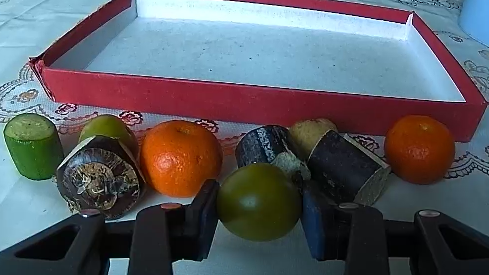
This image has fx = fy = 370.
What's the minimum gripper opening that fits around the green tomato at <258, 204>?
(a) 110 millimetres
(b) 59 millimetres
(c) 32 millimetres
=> (c)
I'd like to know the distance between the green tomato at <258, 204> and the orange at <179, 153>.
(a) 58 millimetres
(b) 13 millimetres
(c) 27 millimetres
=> (a)
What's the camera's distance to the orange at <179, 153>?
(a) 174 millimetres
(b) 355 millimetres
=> (a)
